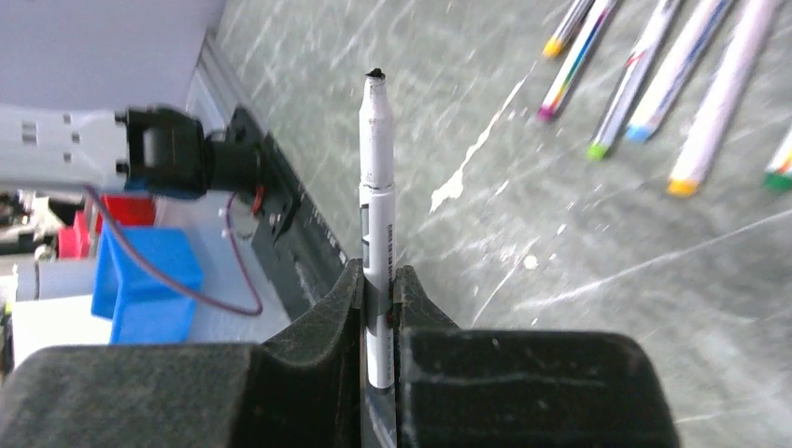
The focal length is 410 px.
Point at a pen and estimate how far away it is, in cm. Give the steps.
Pixel: (752, 30)
Opposite edges: (708, 90), (736, 102)
Size in the image = sqrt((736 - 708)^2 + (102 - 90)^2) = 30 px
Real size ≈ 1.3 cm
Distance from the camera = focal length * real size / size in the image = 410 * 1.3 / 30 = 17.8 cm
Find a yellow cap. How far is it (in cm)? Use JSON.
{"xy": [683, 189], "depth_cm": 19.3}
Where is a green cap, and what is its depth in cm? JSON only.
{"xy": [598, 149], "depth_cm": 22.2}
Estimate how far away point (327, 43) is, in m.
0.413
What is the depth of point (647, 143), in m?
0.211
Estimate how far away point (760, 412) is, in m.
0.179
